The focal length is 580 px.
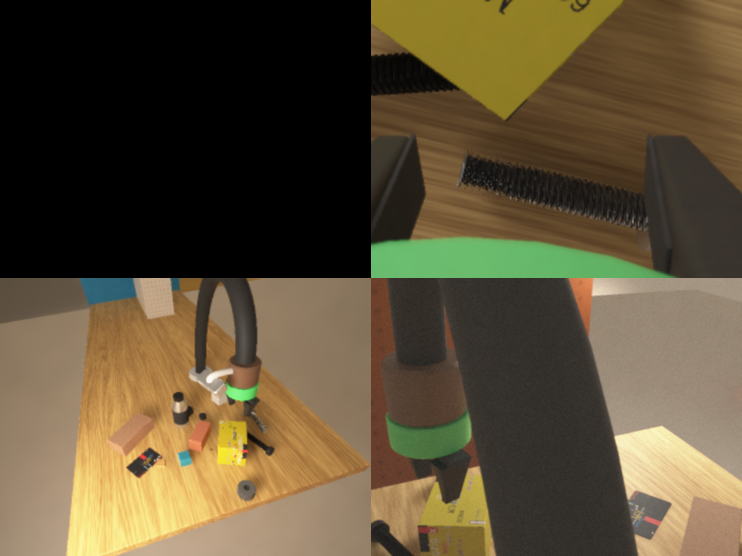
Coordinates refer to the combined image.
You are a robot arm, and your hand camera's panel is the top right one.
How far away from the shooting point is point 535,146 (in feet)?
0.816

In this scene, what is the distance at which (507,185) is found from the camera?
0.764 ft

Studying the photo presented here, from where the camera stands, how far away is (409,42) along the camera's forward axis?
0.499ft

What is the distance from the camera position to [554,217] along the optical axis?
271 mm

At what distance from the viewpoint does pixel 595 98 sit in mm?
234

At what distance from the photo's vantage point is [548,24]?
147 millimetres
